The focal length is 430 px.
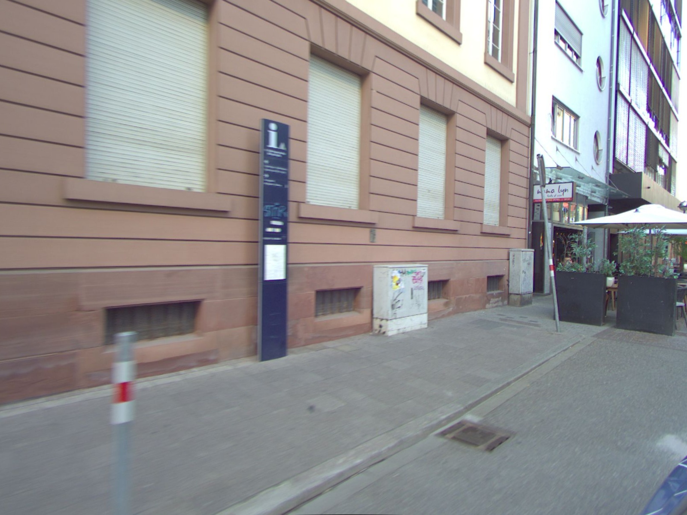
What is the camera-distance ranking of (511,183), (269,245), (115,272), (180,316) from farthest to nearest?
(511,183) > (269,245) > (180,316) > (115,272)

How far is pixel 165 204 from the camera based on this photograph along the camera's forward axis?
14.8 ft

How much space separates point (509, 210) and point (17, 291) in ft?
33.1

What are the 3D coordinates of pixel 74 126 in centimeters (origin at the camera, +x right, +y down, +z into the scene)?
(-245, -115, 391)

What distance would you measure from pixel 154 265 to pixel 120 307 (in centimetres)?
53

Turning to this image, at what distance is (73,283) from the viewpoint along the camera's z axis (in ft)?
12.8

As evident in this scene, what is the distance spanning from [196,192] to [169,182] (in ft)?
1.18

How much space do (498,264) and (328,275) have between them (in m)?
5.68

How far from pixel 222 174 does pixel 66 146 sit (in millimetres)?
1554

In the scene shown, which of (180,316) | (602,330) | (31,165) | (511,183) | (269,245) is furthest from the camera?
(511,183)

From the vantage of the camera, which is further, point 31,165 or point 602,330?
point 602,330

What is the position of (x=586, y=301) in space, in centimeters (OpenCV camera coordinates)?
(483, 83, 838)

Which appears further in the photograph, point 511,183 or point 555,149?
point 555,149

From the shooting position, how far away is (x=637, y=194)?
17.1m

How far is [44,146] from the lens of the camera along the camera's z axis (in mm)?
3738

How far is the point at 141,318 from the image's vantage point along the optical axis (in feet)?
15.0

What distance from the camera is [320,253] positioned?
20.1ft

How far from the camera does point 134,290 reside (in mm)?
4290

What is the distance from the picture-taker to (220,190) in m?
4.95

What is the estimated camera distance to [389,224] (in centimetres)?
727

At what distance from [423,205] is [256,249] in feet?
13.5

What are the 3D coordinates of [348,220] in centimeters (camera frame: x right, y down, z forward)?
(8, -54, 653)

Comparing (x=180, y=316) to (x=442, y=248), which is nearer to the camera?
(x=180, y=316)
